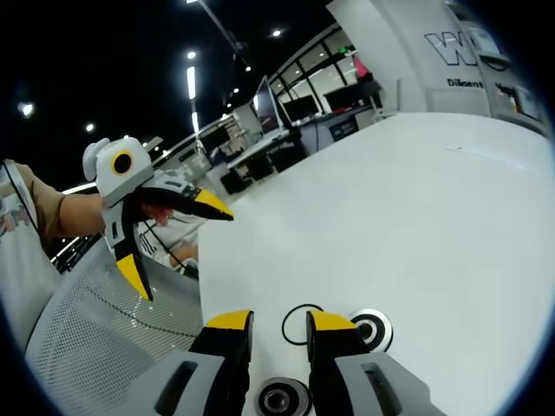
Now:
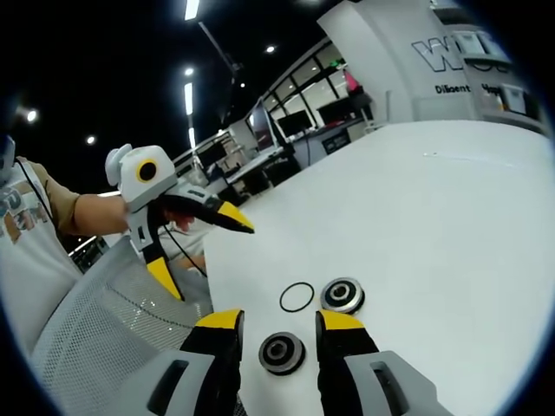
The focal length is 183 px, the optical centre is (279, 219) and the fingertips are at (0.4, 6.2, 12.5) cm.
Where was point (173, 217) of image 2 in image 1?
[151, 210]
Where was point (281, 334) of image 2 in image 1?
[280, 381]
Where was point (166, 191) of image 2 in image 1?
[143, 183]
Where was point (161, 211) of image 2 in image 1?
[140, 204]
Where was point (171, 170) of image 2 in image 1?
[146, 161]
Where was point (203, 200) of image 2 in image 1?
[180, 190]
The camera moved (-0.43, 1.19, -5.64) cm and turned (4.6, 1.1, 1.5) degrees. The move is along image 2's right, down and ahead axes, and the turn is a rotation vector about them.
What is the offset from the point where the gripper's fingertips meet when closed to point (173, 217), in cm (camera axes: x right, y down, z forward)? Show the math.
Match in image 1: (151, 210)
Lens distortion: too large to triangulate
Estimated depth ≈ 22.0 cm
Right of the camera ≈ -14.6 cm
Down from the camera ≈ -0.4 cm
From the fingertips = (right, down, depth) - fingertips = (-14.6, -0.4, 22.0) - (0.4, 6.2, 12.5) = (-15.0, -6.6, 9.5) cm
Between the fingers? no
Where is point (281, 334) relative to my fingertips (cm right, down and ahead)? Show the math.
Match in image 1: (280, 381)
Lens distortion: too large to triangulate
Estimated depth ≈ 14.9 cm
Right of the camera ≈ 0.2 cm
Down from the camera ≈ 10.9 cm
From the fingertips = (right, down, depth) - fingertips = (0.2, 10.9, 14.9) - (0.4, 6.2, 12.5) = (-0.2, 4.7, 2.4) cm
Between the fingers? no
